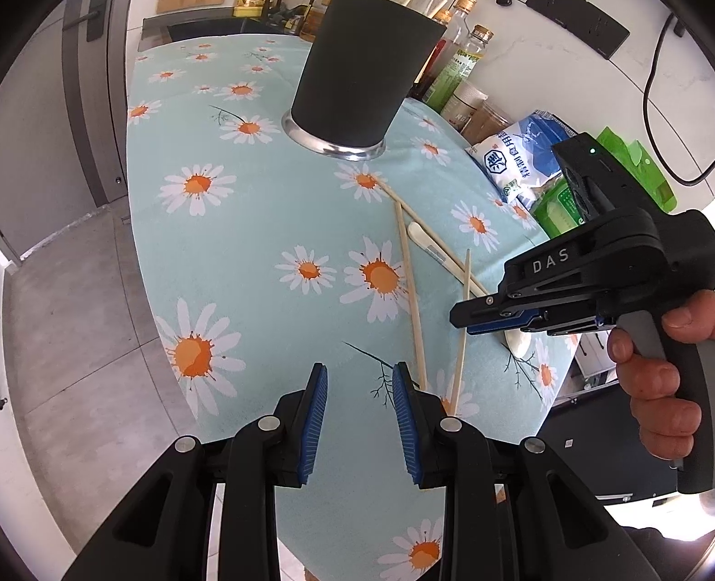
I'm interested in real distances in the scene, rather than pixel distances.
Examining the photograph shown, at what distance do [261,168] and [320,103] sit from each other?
0.082m

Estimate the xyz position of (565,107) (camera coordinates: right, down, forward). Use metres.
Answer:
(0.334, -0.302, 0.288)

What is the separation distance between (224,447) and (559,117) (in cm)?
55.2

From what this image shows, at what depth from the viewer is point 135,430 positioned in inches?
25.89

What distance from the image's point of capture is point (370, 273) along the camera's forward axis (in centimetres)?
20.2

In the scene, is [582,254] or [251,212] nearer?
[582,254]

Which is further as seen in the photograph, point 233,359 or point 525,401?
point 525,401

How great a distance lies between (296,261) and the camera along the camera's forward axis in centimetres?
18.4

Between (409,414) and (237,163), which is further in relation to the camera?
(237,163)

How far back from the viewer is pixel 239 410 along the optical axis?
12.9 cm

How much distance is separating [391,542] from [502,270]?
26.2 cm

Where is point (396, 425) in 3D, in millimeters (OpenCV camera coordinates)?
(24, 81, 154)

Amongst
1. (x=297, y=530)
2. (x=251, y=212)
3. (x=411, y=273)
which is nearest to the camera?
(x=297, y=530)

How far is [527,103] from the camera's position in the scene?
33.8 centimetres

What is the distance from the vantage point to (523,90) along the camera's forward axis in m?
0.330

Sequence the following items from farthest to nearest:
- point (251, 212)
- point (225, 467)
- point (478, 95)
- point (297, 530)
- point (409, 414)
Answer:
point (478, 95), point (251, 212), point (297, 530), point (409, 414), point (225, 467)

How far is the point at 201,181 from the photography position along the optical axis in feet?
0.617

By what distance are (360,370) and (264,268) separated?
0.288ft

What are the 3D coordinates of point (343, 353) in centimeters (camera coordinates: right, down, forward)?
(-0.8, 3.8, 16.5)

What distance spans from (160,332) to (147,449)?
3.098 feet

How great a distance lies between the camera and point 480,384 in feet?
0.621

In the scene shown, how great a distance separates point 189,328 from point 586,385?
2.311m

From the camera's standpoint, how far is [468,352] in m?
0.199
